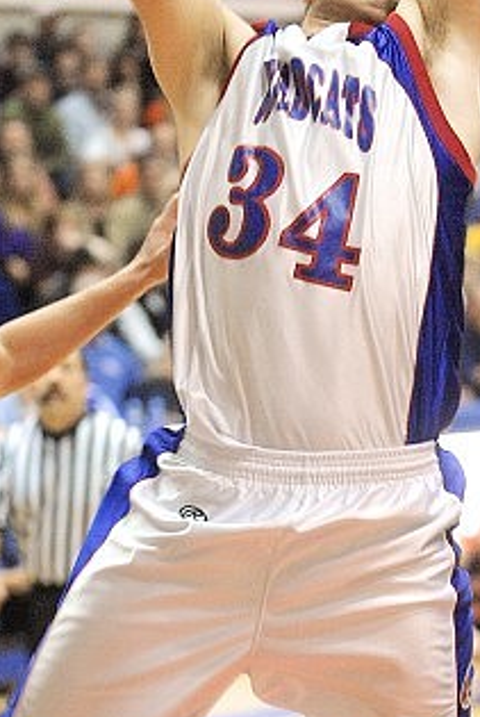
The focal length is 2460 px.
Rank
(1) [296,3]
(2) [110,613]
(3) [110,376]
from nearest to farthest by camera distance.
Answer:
(2) [110,613], (3) [110,376], (1) [296,3]

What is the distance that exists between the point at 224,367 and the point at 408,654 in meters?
0.58

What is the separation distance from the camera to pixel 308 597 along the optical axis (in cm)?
411

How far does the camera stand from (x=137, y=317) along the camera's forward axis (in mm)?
14063

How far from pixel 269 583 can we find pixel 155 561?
19cm

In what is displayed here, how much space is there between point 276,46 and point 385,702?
1.15 meters

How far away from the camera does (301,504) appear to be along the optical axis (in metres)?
4.12

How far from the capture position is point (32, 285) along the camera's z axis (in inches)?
540

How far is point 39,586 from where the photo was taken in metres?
9.20

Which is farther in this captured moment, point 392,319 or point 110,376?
point 110,376

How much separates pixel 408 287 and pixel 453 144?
29 cm

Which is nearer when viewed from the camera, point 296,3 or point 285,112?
point 285,112

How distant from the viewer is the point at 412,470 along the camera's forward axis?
4241mm

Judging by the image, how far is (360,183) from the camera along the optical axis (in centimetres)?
420

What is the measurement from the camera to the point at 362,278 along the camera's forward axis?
417 centimetres

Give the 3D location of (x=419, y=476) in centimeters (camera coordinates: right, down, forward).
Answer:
(31, 20, 425)

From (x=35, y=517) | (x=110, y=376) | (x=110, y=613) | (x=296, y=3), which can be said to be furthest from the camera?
(x=296, y=3)

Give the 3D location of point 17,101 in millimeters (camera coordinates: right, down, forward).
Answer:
(-1427, -1647, 15828)

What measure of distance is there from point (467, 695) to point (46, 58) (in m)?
12.6

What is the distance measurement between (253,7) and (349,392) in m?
14.1

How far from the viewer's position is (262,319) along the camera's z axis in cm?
415

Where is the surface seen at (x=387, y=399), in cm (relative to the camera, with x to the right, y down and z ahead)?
(25, 7, 421)
